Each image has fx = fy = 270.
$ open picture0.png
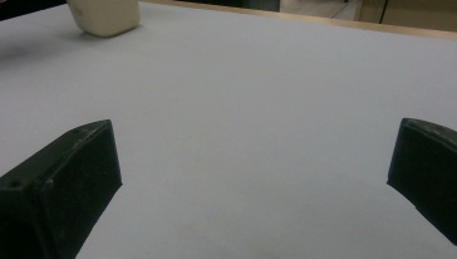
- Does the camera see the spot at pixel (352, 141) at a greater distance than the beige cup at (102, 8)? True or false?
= false
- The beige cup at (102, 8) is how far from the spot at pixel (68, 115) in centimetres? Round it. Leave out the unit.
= 21
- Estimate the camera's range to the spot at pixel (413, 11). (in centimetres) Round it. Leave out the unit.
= 129
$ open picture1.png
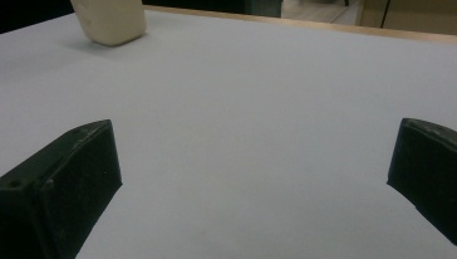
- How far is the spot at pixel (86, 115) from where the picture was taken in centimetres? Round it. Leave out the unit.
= 27
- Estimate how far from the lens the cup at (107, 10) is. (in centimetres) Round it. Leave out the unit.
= 39
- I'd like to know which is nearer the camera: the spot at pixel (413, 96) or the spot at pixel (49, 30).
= spot at pixel (413, 96)
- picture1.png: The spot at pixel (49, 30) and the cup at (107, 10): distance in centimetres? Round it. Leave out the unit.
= 22
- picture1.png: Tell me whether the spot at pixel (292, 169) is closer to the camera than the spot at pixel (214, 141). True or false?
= true
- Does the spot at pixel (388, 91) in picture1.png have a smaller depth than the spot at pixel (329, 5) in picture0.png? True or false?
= true
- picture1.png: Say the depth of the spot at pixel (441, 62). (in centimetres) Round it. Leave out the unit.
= 29
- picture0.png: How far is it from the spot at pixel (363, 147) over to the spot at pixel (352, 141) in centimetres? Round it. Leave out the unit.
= 1
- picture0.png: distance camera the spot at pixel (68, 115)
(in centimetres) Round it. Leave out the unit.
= 26
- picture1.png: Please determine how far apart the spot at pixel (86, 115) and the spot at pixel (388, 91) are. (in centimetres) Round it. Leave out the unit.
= 29
